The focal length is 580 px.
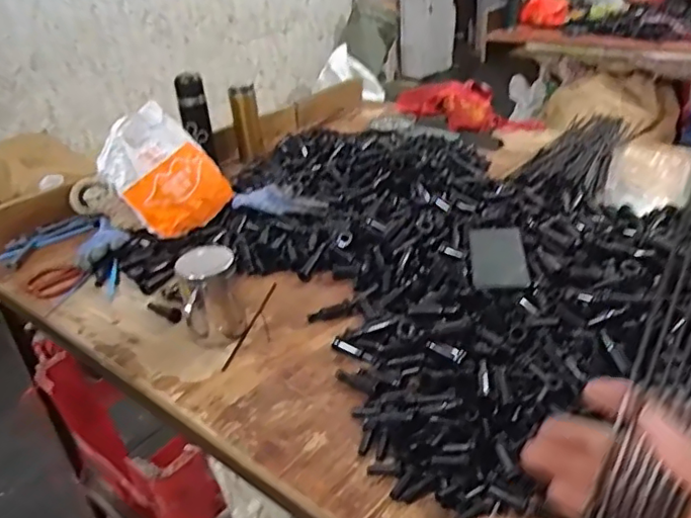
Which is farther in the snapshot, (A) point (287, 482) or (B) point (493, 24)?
(B) point (493, 24)

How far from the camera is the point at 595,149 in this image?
123.6cm

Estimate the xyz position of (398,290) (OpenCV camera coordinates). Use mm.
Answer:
(76, 46, 844)

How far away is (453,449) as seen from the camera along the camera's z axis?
23.68 inches

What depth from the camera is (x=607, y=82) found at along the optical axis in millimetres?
2260

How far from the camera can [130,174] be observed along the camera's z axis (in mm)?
994

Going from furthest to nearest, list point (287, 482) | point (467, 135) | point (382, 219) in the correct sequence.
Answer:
point (467, 135) > point (382, 219) > point (287, 482)

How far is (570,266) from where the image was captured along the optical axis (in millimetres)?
780

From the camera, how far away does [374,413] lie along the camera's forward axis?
2.193 feet

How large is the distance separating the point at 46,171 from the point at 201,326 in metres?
1.815

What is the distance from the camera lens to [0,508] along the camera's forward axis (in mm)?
1450

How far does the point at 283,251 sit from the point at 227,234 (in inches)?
5.37

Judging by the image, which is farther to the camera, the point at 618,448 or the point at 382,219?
the point at 382,219

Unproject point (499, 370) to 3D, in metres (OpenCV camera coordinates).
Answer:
(0.174, 0.126, 0.660)

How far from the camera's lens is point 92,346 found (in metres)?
0.843

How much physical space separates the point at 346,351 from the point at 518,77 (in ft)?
7.636

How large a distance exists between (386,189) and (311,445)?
564mm

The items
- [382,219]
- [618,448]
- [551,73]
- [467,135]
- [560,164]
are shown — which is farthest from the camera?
[551,73]

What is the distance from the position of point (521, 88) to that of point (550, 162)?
67.39 inches

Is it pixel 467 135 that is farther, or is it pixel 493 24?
pixel 493 24

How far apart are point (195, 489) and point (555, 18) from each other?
2292mm

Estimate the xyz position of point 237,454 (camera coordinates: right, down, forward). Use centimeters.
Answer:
(-12.1, 22.0, 65.5)

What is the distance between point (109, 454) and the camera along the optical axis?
121.4cm
